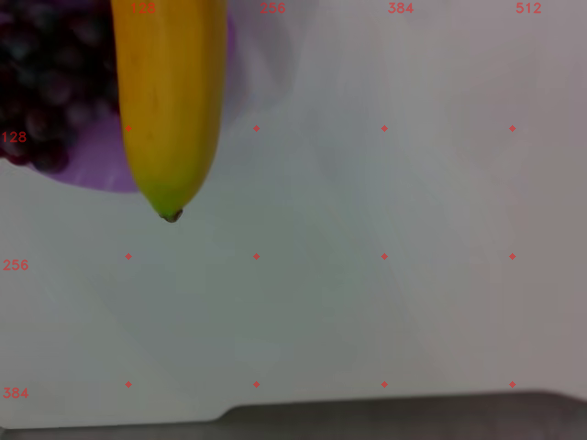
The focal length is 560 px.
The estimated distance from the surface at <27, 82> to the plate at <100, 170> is 7 centimetres.
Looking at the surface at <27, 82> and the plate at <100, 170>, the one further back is the plate at <100, 170>.
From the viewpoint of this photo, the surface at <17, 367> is 68 centimetres away.
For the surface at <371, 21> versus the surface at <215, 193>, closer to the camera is the surface at <371, 21>.
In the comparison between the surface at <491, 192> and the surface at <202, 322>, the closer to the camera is the surface at <491, 192>.
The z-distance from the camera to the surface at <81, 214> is 48 centimetres.
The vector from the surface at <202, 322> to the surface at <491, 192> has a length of 30 centimetres.
